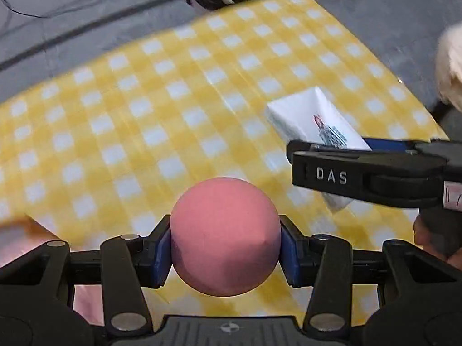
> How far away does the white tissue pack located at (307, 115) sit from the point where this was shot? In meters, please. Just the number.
0.253
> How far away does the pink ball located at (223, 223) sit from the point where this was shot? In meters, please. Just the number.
0.113
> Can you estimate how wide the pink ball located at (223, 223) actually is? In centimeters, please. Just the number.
3.9
